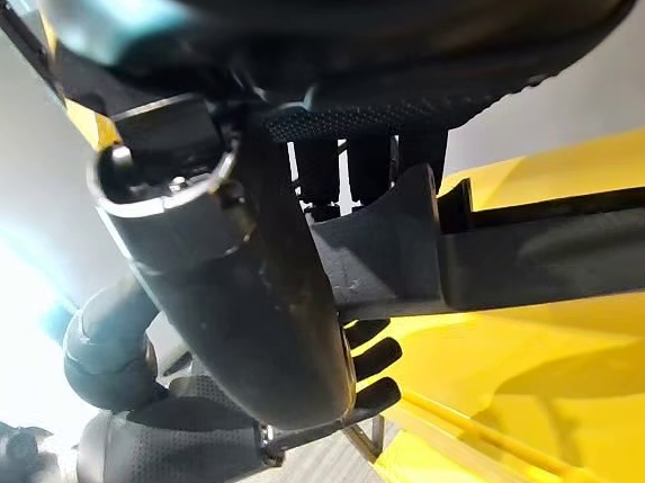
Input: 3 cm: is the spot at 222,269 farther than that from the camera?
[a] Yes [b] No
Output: [a]
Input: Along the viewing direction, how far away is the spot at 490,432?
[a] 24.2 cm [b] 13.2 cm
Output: [a]
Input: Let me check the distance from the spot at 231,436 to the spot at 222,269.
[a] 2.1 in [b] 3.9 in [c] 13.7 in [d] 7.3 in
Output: [d]
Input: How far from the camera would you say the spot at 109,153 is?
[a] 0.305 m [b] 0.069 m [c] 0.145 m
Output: [b]
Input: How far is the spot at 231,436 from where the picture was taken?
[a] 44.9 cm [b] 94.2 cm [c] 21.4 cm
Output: [c]
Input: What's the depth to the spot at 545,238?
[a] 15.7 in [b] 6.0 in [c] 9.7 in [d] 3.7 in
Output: [d]
